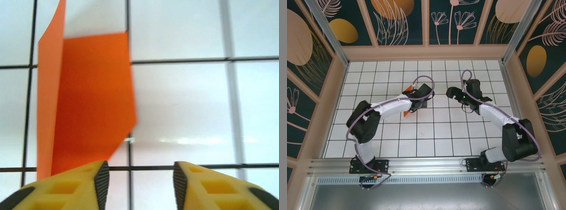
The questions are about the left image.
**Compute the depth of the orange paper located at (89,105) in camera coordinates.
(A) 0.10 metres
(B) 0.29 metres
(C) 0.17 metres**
(C)

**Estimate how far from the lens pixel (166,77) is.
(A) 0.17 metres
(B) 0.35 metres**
(A)

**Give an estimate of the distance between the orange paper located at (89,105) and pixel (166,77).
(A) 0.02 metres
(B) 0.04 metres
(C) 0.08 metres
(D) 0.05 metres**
(C)

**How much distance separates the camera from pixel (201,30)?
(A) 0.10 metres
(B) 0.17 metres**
(B)

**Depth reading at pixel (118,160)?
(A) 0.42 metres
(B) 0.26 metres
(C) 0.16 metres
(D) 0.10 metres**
(C)

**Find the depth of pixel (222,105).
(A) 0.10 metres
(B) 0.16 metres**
(B)

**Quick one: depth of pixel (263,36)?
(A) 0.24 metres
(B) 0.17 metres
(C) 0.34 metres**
(B)

